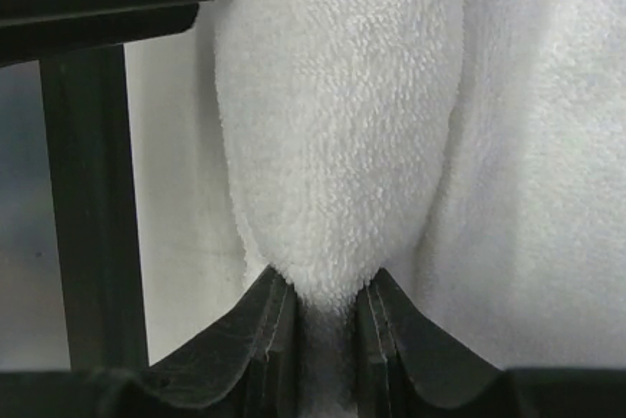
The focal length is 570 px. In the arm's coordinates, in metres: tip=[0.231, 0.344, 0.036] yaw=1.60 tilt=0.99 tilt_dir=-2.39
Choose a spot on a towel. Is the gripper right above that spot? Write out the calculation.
Towel: pixel (503, 72)
Going straight down, the gripper lands at: (399, 246)
Gap right in the picture: about 0.032 m
Gap up in the picture: about 0.051 m
Picture right, in the arm's axes = (cos(yaw), sin(yaw)) = (cos(1.60), sin(1.60)) = (-0.029, 1.000)
Picture up, in the arm's axes = (-sin(yaw), cos(yaw)) = (-1.000, -0.029)
Move = gap right * picture right + gap up * picture up = 0.032 * (-0.029, 1.000) + 0.051 * (-1.000, -0.029) = (-0.052, 0.031) m
New position = tip + move = (0.231, 0.344) + (-0.052, 0.031) = (0.179, 0.375) m
Length of the move = sqrt((-0.052)^2 + 0.031^2) = 0.061 m
Lined up (within 0.02 m)? 0.061 >= 0.02, so no
